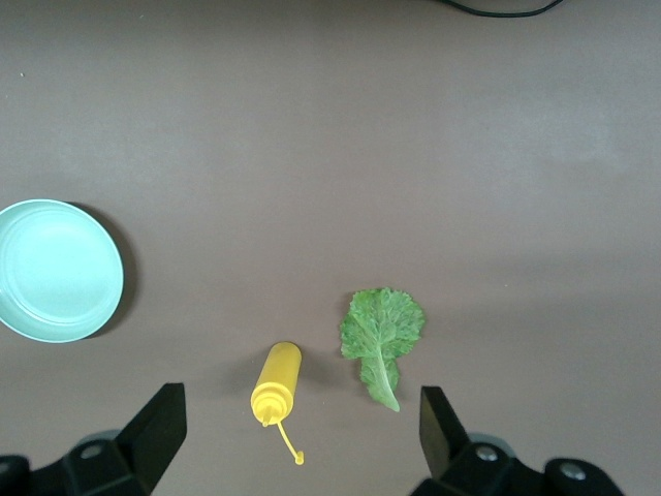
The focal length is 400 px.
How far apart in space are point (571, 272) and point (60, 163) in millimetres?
727

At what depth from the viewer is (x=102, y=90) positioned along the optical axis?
1.735 ft

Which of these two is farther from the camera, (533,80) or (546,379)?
(546,379)

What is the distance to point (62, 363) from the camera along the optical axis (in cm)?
58.3

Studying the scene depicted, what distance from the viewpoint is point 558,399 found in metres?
0.588

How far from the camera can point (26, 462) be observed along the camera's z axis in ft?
0.373

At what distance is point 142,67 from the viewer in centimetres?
52.4

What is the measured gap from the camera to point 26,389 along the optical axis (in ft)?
1.930

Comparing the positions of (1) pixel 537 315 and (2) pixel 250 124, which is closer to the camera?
(2) pixel 250 124

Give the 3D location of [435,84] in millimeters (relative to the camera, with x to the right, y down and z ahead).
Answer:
(135, -219, 527)

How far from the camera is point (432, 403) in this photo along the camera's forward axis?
0.132 metres

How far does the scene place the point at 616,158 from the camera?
53.9 centimetres

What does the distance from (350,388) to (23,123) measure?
58.3cm

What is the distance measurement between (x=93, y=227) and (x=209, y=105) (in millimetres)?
229

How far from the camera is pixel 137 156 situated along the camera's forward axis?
54.1 cm

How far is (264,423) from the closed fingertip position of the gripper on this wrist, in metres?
0.295

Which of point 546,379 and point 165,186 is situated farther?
point 546,379

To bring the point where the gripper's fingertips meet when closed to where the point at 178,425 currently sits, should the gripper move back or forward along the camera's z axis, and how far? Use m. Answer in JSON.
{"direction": "back", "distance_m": 0.020}

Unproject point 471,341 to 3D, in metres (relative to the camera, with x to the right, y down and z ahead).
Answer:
(0.200, 0.132, 0.575)

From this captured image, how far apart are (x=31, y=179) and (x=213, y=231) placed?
26.0cm

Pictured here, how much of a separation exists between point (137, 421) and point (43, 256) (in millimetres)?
555

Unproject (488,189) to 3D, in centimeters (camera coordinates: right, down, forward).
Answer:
(21.2, -8.2, 54.5)

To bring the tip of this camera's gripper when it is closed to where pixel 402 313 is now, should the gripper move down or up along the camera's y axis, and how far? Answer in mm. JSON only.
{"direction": "down", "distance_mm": 29}

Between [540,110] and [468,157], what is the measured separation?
0.373ft

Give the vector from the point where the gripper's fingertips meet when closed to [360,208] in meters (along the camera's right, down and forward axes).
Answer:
(0.049, -0.117, 0.385)
